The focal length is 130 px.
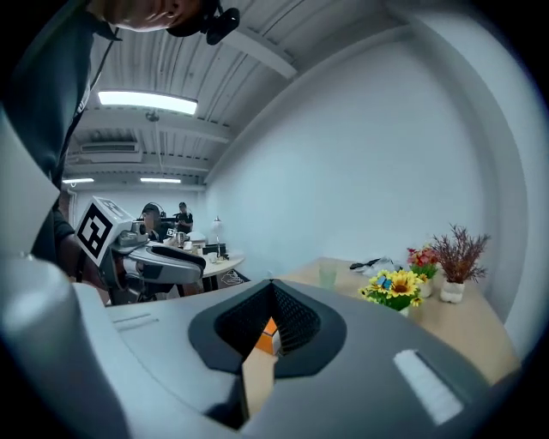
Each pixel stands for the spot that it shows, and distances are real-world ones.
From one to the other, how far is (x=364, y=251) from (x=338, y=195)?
0.465 meters

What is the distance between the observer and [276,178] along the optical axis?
4.874 ft

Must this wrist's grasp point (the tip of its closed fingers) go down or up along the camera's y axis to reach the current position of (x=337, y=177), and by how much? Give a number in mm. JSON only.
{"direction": "up", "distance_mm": 357}

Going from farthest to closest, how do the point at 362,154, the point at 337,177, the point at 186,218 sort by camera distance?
the point at 186,218 → the point at 337,177 → the point at 362,154

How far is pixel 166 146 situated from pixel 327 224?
3.906m

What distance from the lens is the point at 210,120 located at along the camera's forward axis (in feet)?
6.474

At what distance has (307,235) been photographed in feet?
3.882

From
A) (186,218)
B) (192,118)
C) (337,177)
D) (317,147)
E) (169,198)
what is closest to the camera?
(337,177)

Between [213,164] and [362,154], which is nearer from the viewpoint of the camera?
[362,154]

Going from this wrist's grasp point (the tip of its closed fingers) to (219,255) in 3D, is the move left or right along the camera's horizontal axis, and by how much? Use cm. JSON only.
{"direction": "left", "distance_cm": 50.8}

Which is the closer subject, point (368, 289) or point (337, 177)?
point (368, 289)

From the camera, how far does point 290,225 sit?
1347mm

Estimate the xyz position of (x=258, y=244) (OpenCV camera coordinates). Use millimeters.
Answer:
(-218, 408, 1809)

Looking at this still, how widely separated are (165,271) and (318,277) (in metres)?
0.729

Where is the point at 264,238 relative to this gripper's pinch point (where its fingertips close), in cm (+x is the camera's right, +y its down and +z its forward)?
(-11.7, 24.7, 159.2)

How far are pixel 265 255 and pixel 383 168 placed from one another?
1568mm

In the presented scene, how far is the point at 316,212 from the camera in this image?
110.9cm

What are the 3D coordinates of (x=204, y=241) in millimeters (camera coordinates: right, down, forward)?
(-1418, 514, 2434)

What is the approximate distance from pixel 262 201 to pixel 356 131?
1298 mm

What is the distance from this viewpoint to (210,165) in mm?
3569

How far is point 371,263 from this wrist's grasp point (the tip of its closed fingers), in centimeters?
83.1

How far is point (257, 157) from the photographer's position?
1782 millimetres

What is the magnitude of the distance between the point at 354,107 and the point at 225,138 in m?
2.279

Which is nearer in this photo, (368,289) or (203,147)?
(368,289)

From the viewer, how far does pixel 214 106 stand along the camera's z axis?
1664mm

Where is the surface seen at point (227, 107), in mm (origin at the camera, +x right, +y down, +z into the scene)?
(-781, -1843, 1738)

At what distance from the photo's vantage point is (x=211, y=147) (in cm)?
297.4
